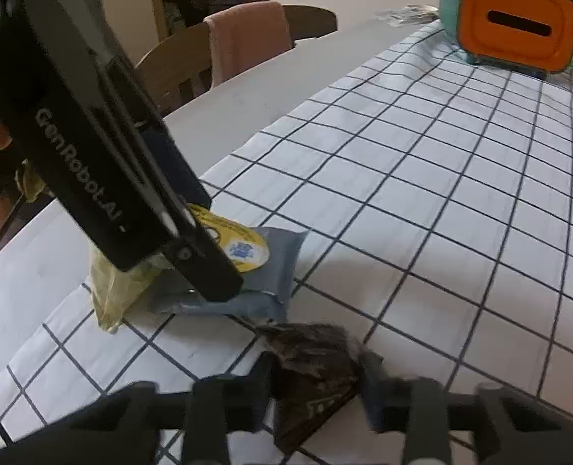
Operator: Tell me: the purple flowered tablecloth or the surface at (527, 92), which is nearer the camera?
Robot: no purple flowered tablecloth in this image
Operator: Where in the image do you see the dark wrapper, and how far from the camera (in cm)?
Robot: (313, 364), 12.8 centimetres
